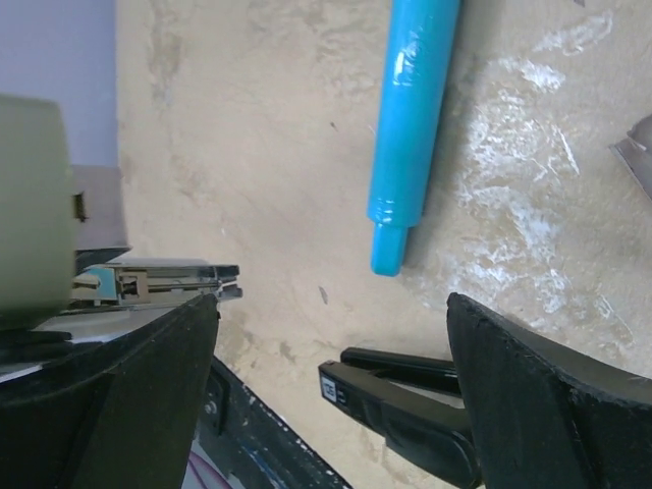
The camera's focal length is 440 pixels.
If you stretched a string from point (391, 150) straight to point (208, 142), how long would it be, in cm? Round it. 25 cm.
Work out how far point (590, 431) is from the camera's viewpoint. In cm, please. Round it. 6 cm.
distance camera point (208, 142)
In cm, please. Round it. 44 cm.
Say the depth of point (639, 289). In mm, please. 188 mm.
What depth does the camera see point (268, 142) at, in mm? 365 mm.
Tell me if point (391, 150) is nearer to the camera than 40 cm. Yes.
